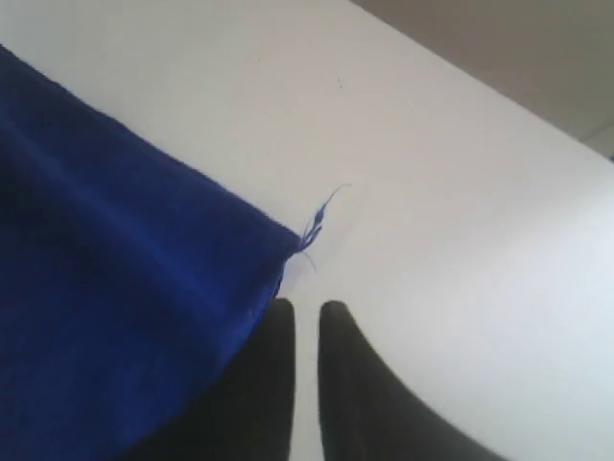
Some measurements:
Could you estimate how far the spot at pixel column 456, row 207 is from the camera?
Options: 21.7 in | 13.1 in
13.1 in
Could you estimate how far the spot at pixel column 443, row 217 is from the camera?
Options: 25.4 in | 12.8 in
12.8 in
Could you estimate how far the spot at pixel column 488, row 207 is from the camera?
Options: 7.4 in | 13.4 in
13.4 in
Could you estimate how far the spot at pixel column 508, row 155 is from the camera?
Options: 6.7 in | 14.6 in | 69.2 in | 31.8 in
14.6 in
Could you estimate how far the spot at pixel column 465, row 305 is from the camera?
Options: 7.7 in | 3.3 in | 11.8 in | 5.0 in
11.8 in
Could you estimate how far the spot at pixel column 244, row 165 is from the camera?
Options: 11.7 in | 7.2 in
11.7 in
